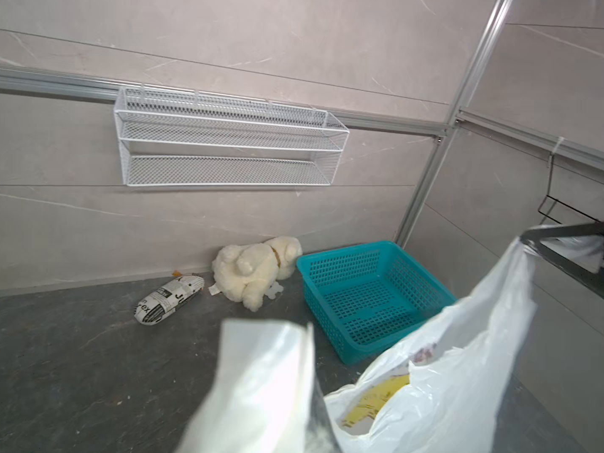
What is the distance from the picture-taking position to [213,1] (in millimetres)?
480

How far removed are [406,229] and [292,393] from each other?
105.3 cm

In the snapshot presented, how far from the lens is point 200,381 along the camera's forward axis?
537 mm

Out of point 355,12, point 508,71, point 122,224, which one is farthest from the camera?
point 508,71

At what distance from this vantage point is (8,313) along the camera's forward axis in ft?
1.815

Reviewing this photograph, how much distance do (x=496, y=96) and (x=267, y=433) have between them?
0.947 m

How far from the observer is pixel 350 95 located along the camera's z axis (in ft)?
2.258

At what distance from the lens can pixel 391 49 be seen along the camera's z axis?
2.191ft

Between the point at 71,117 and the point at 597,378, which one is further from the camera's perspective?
the point at 597,378

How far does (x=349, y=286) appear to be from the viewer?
0.829 metres

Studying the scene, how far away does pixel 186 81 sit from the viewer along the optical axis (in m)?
0.529

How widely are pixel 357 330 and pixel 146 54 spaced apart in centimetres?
70.9

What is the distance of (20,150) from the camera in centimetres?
49.1

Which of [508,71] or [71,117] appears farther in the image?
[508,71]

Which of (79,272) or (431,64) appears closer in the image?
(79,272)

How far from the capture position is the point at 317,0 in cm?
54.7

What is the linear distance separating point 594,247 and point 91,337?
2.490 ft

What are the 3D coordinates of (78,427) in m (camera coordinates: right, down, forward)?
(-0.349, 0.290, 0.444)

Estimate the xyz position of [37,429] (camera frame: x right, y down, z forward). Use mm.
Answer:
(-401, 286, 430)

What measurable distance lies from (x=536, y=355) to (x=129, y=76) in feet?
3.564

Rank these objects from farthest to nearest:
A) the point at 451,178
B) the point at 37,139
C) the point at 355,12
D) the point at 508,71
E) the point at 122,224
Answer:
the point at 451,178 → the point at 508,71 → the point at 122,224 → the point at 355,12 → the point at 37,139

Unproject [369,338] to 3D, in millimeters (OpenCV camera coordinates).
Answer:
(158, 247, 699)

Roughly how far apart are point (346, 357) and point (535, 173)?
615 mm
